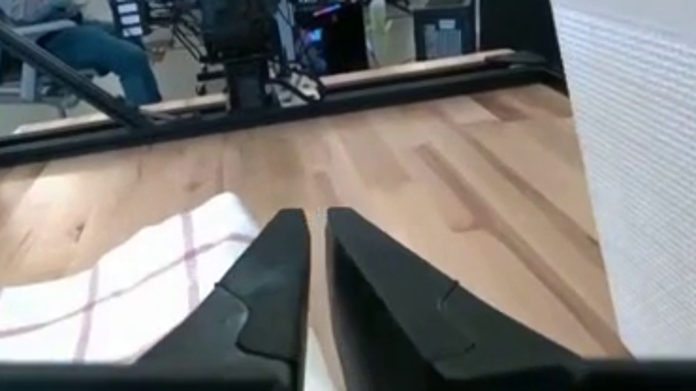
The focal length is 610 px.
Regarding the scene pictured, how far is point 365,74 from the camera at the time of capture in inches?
35.05

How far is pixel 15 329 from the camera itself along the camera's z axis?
12.46 inches

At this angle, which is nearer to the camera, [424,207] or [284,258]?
[284,258]

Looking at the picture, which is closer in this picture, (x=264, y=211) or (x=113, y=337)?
(x=113, y=337)

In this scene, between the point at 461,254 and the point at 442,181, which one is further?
the point at 442,181

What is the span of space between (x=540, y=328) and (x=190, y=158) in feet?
1.431

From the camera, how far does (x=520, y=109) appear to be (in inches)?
27.75

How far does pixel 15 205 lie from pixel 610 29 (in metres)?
0.576

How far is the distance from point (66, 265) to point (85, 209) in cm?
10.9

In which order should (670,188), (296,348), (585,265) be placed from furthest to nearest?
(585,265) → (670,188) → (296,348)

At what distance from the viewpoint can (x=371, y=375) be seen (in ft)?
0.275

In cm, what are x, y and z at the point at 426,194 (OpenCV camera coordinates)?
(6.4, -0.2, 53.2)

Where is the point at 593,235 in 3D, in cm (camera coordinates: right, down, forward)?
(16.8, 2.7, 45.6)

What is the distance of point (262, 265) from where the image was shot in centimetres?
8.0

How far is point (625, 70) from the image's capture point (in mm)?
264

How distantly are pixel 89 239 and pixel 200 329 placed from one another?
499 mm

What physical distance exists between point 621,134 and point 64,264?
1.357 feet

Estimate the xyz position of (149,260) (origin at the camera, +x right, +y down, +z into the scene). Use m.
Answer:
(-0.112, 0.037, 0.336)

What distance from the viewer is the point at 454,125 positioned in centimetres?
68.3

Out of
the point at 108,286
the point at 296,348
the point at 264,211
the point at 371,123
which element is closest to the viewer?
the point at 296,348

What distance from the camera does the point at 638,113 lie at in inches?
10.51

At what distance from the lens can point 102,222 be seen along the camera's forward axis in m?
0.544

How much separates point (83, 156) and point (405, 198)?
0.433 m
